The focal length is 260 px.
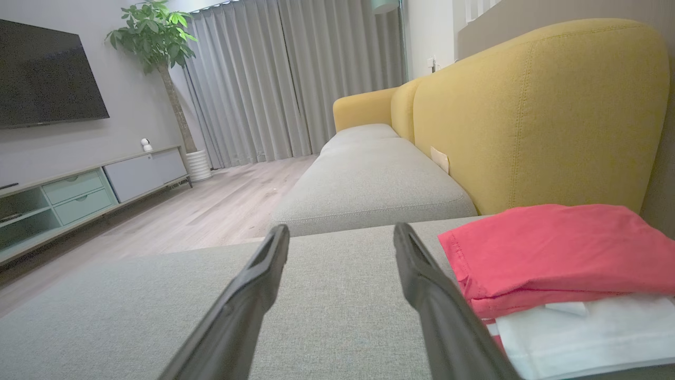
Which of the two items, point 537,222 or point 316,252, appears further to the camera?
point 316,252

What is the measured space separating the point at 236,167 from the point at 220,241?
2738mm

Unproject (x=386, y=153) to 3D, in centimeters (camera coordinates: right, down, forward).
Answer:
(20.6, -24.3, 110.5)

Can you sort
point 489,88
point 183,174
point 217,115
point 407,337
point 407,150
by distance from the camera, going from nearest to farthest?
point 407,337 → point 489,88 → point 407,150 → point 183,174 → point 217,115

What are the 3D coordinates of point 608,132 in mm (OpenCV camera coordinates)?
(504, -146, 459)

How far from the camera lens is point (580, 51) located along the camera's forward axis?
43.0 cm

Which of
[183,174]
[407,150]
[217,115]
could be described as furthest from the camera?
[217,115]

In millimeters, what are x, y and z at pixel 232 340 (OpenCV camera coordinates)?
(-26, 32, 63)

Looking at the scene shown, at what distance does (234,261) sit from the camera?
422 mm

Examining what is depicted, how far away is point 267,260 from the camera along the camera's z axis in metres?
0.088

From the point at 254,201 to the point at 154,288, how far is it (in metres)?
1.749

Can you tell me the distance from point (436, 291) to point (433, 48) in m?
2.427

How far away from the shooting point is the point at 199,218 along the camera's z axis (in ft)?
6.216

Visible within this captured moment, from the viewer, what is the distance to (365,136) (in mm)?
1836

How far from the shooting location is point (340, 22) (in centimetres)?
325.5

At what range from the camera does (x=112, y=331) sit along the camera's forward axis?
0.307m

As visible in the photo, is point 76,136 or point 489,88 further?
point 76,136

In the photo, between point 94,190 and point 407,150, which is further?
point 94,190

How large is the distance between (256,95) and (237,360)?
162.00 inches

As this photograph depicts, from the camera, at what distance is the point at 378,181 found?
758 millimetres

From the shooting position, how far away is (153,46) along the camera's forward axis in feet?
8.830

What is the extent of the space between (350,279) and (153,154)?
2906 mm

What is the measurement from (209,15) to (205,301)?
4317 mm
